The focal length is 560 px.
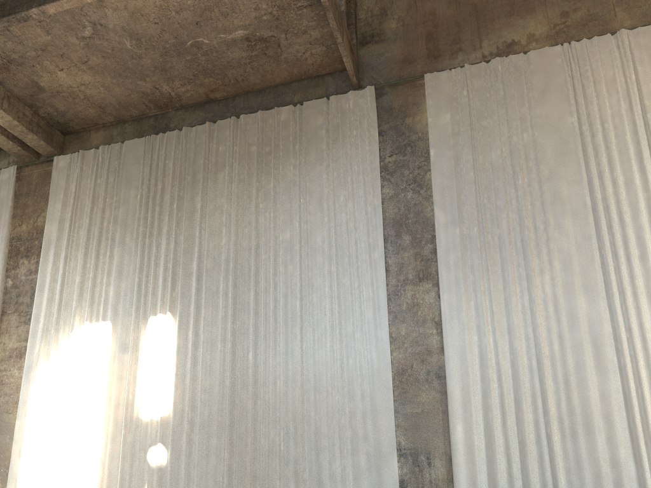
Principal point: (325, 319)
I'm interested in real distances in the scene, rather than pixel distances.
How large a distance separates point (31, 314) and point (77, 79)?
510 centimetres

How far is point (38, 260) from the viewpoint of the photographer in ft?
41.4

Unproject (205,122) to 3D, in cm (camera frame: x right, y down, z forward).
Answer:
(-263, -432, 1228)

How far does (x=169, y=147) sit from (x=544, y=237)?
7.96 m

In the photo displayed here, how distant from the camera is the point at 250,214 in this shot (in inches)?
435

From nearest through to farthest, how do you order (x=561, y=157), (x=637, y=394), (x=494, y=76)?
(x=637, y=394), (x=561, y=157), (x=494, y=76)

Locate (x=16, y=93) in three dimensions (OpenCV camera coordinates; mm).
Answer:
(-6656, -4862, 12024)

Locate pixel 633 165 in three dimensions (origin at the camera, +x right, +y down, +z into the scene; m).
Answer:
(5.02, -2.51, 9.11)

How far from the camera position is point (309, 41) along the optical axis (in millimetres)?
10802

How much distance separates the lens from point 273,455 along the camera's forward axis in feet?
31.3

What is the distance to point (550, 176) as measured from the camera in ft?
31.1

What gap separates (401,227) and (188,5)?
548cm

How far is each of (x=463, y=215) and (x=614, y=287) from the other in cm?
271

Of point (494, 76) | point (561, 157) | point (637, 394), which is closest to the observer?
point (637, 394)

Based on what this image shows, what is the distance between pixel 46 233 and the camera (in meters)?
12.5

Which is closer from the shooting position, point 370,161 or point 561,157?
point 561,157

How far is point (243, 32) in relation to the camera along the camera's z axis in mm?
10545

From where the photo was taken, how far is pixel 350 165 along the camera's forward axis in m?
10.7

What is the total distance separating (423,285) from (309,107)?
4.54 metres

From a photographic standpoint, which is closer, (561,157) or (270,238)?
(561,157)

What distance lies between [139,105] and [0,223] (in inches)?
170

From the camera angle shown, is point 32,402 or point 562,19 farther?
point 32,402

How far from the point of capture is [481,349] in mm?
9039
